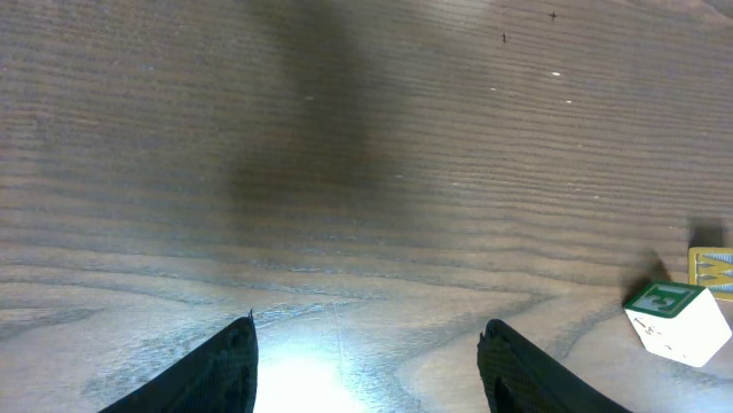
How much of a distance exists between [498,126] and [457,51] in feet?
0.154

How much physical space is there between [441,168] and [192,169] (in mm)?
120

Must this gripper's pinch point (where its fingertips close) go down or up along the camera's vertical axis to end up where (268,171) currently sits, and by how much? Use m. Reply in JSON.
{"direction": "up", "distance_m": 0.051}

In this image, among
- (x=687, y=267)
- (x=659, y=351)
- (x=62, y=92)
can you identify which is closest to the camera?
(x=62, y=92)

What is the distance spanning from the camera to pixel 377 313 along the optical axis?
0.182 metres

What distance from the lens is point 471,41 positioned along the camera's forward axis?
0.204m

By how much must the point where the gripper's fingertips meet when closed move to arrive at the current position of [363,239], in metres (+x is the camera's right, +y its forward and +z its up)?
(-0.002, 0.087, 0.018)

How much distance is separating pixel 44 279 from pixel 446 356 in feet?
0.596

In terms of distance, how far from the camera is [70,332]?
0.493ft

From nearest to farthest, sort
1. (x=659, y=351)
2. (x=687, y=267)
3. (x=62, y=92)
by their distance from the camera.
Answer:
1. (x=62, y=92)
2. (x=659, y=351)
3. (x=687, y=267)

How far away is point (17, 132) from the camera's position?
0.150m

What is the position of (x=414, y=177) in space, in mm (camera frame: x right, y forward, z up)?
(23, 191, 16)

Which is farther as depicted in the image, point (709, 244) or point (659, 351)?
point (709, 244)

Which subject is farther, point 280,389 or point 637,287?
point 637,287

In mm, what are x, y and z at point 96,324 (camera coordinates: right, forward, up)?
(-113, 153, -48)

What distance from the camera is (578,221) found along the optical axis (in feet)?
0.700

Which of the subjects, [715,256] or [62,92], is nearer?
[62,92]

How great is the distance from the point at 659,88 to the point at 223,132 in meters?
0.263

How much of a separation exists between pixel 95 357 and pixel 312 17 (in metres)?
0.180

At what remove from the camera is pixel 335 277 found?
0.178 m

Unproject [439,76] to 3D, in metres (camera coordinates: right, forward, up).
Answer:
(0.037, 0.198, 0.070)

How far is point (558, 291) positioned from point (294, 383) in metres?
0.149

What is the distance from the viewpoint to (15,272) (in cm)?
14.7

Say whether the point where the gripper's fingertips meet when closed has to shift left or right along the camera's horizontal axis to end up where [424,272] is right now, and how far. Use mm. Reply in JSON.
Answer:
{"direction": "right", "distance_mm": 29}

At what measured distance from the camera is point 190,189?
0.165m

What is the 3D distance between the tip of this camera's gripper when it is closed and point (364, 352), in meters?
0.091

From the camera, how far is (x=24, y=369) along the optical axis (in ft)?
0.479
